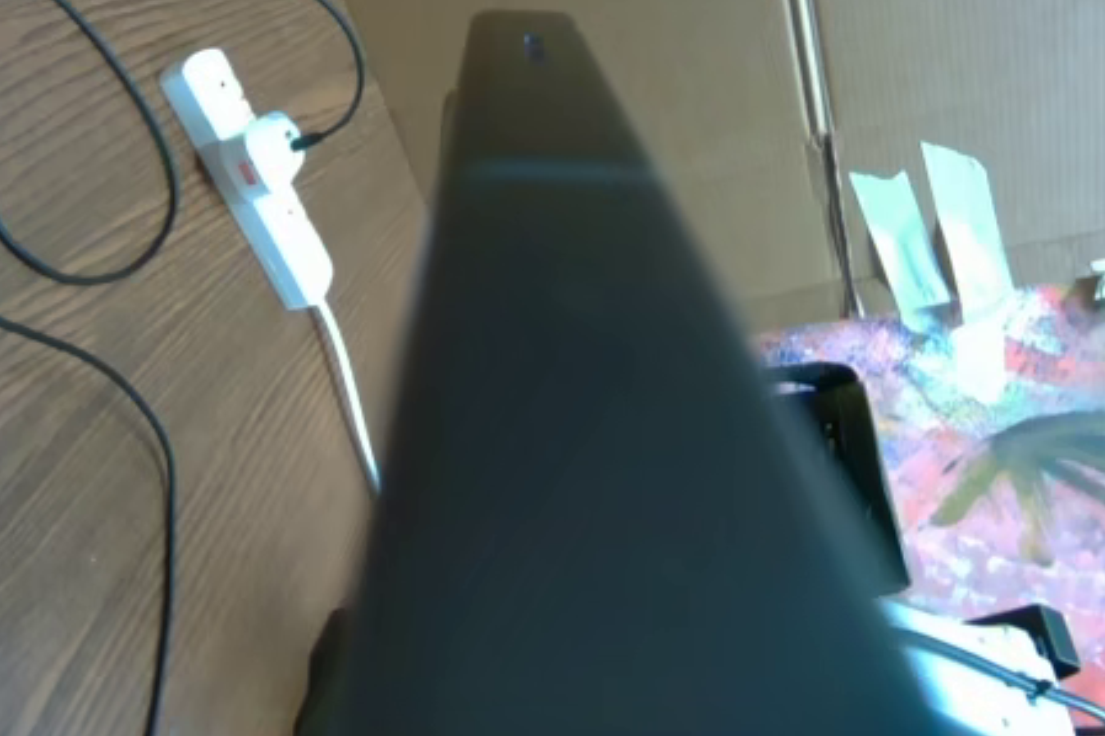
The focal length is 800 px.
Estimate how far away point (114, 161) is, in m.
0.50
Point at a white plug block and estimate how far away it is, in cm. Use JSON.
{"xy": [239, 139], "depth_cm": 57.0}
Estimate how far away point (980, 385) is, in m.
0.91
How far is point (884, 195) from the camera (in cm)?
83.0
